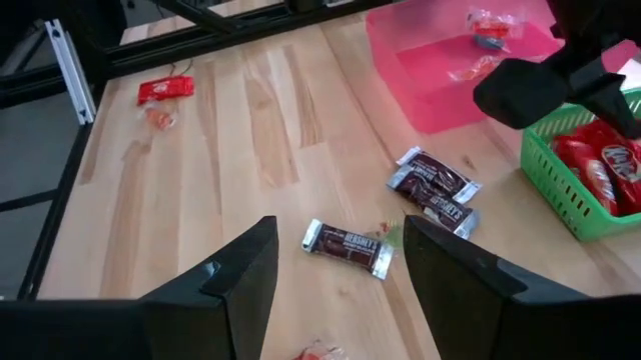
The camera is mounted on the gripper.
Operator: Can you tell how far the dark candy at pixel (x=345, y=248) is from the camera, in mm? Number only.
Robot: 287
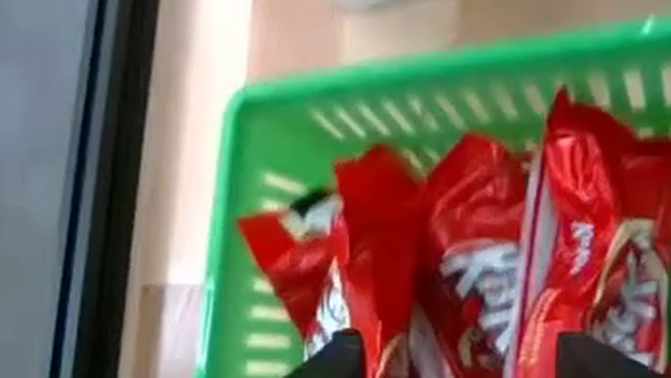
Operator: Can you tell how far the spot at pixel (x=116, y=377) is from the camera, in mm? Number only.
Robot: 246
